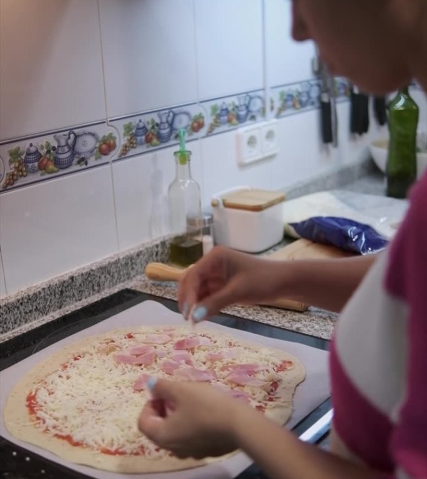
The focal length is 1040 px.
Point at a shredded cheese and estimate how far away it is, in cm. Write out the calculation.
Pixel: (115, 400)
Endpoints: (36, 413), (291, 366)
Size in pixels = √((291 − 36)² + (413 − 366)²) = 259 px
Real size ≈ 37.6 cm
Distance = focal length × real size / size in pixels = 1040 × 37.6 / 259 = 151.0 cm
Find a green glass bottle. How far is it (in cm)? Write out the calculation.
Pixel: (402, 144)
Endpoints: (399, 198), (406, 87)
Size in pixels = √((406 − 399)² + (198 − 87)²) = 111 px
Real size ≈ 24.8 cm
Distance = focal length × real size / size in pixels = 1040 × 24.8 / 111 = 232.4 cm
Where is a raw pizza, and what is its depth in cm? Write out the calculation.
Pixel: (116, 391)
Endpoints: (6, 418), (298, 361)
Size in pixels = √((298 − 6)² + (418 − 361)²) = 298 px
Real size ≈ 43.8 cm
Distance = focal length × real size / size in pixels = 1040 × 43.8 / 298 = 152.9 cm
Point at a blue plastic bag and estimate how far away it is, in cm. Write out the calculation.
Pixel: (341, 234)
Endpoints: (289, 224), (386, 244)
Size in pixels = √((386 − 289)² + (244 − 224)²) = 99 px
Real size ≈ 18.1 cm
Distance = focal length × real size / size in pixels = 1040 × 18.1 / 99 = 190.1 cm
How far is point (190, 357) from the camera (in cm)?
160.0
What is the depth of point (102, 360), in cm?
159.6
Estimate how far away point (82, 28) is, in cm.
172.9
